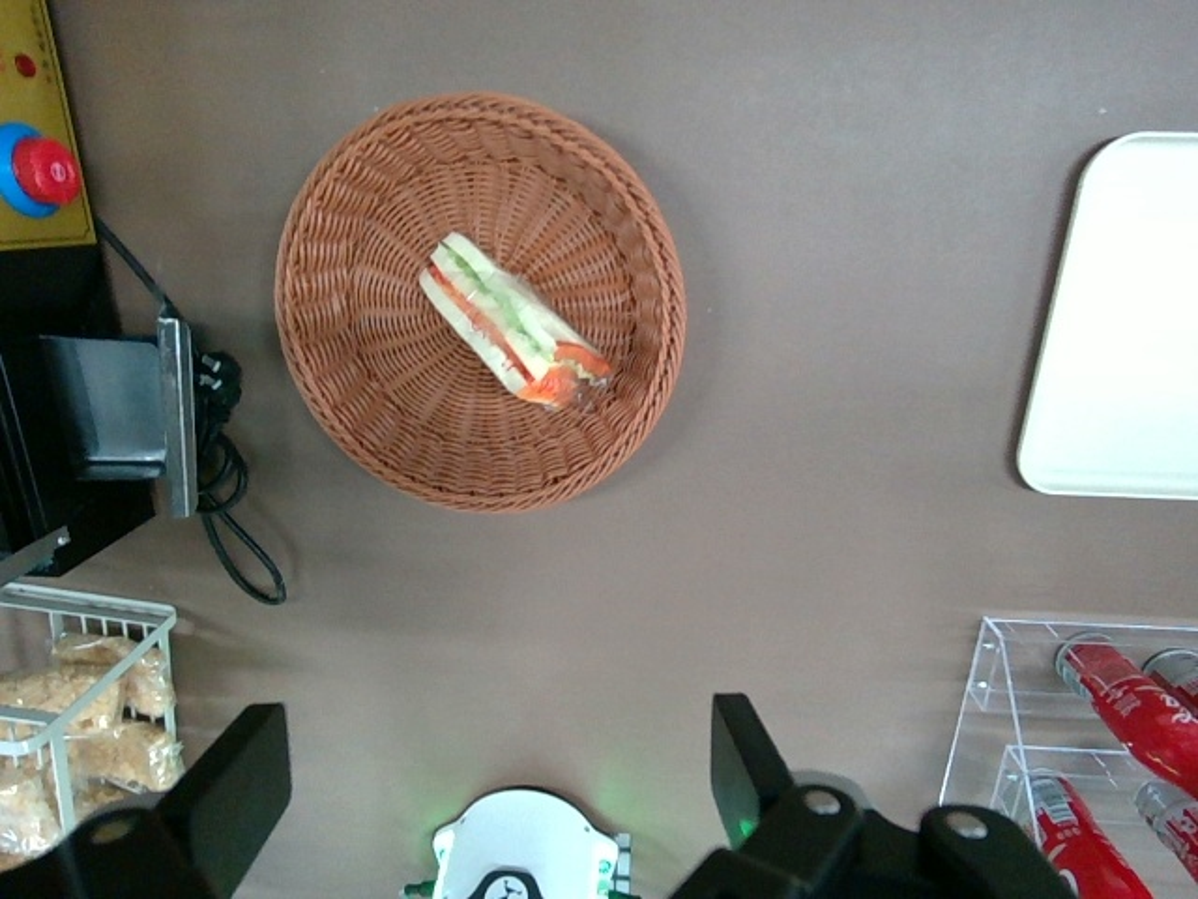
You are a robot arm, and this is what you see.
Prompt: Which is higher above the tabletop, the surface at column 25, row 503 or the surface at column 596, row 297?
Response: surface at column 25, row 503

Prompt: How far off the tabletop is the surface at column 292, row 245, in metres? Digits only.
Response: 0.06

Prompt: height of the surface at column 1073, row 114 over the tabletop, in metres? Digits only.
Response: 0.00

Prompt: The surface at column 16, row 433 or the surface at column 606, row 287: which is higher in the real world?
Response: surface at column 16, row 433

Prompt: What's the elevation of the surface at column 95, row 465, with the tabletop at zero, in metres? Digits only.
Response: 0.08

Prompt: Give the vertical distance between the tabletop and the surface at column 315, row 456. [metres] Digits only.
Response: 0.00

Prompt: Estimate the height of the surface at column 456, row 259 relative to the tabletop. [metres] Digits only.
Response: 0.05

